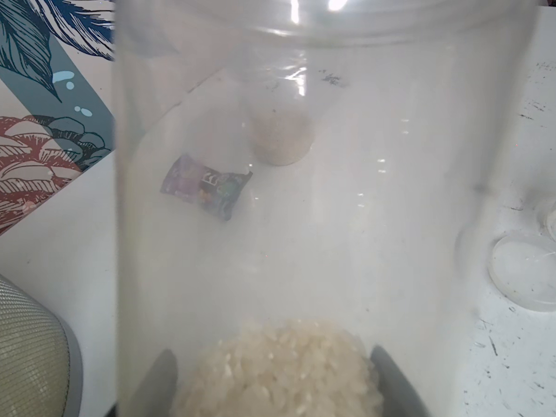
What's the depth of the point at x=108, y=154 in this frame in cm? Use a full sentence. The distance from the camera to the point at x=108, y=154 is 51 centimeters.
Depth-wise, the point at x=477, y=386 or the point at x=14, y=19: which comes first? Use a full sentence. The nearer to the camera, of the point at x=477, y=386 and the point at x=14, y=19, is the point at x=477, y=386.
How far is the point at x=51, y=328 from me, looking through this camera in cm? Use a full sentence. The camera is separated from the point at x=51, y=328 by 27 centimeters.
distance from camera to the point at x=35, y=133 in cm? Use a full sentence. The distance between the lens and the point at x=35, y=133 is 43 centimeters.
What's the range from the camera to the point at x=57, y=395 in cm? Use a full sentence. The camera is separated from the point at x=57, y=395 by 24 centimeters.
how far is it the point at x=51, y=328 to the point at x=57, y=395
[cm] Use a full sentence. Taking depth into account, the point at x=51, y=328 and the point at x=57, y=395 are 5 centimeters apart.
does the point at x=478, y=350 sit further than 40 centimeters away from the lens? no
